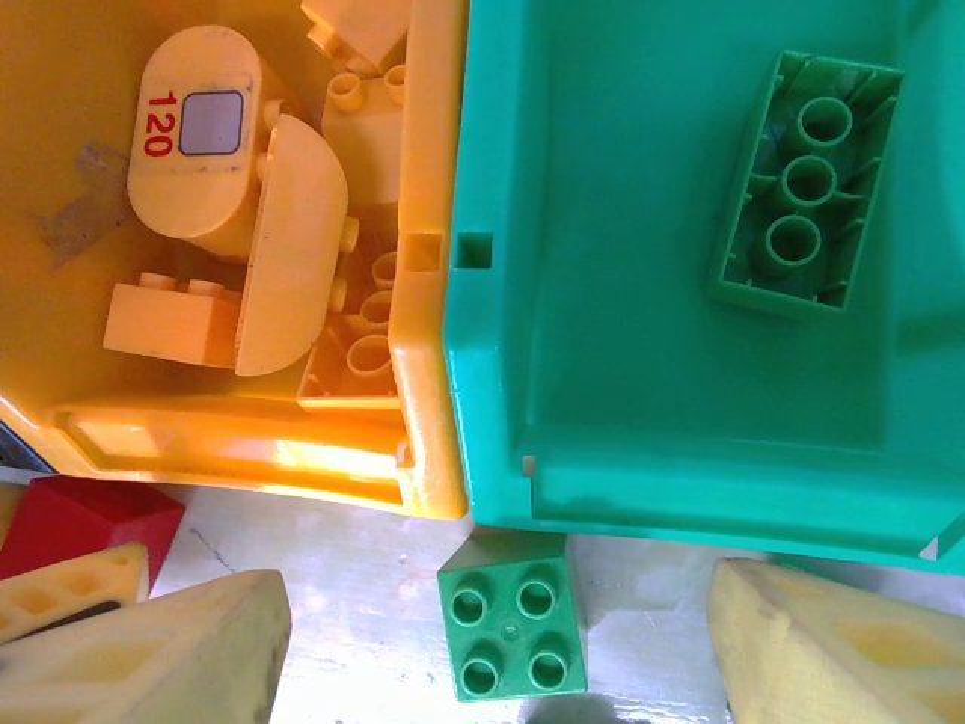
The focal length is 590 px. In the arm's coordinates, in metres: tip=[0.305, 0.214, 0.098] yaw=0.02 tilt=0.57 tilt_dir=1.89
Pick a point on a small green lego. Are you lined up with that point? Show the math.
Small green lego: at (510, 607)
Spot straight below the gripper: (536, 535)
Error right in the image ≈ -0.006 m
Error up in the image ≈ -0.016 m
Image right, in the arm's axes = (cos(yaw), sin(yaw)) = (cos(0.02), sin(0.02)) = (1.000, 0.020)
Image up, in the arm's axes = (-sin(yaw), cos(yaw)) = (-0.020, 1.000)
Move = error right · image right + error up · image up = -0.006 · (1.000, 0.020) + (-0.016) · (-0.020, 1.000) = (-0.006, -0.016) m
Goal = tip + move = (0.305, 0.214) + (-0.006, -0.016) = (0.299, 0.198) m
Length of the move = √((-0.006)² + (-0.016)²) = 0.017 m
Lined up (within 0.02 m)? 0.017 < 0.02, so yes
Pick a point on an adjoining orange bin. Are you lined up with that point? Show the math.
Adjoining orange bin: at (106, 414)
Spot straight below the gripper: (536, 535)
Error right in the image ≈ -0.109 m
Error up in the image ≈ 0.032 m
Image right, in the arm's axes = (cos(yaw), sin(yaw)) = (cos(0.02), sin(0.02)) = (1.000, 0.020)
Image up, in the arm's axes = (-sin(yaw), cos(yaw)) = (-0.020, 1.000)
Move = error right · image right + error up · image up = -0.109 · (1.000, 0.020) + 0.032 · (-0.020, 1.000) = (-0.110, 0.030) m
Goal = tip + move = (0.305, 0.214) + (-0.110, 0.030) = (0.195, 0.244) m
Length of the move = √((-0.110)² + 0.030²) = 0.114 m
Lined up (within 0.02 m)? 0.114 ≥ 0.02, so no
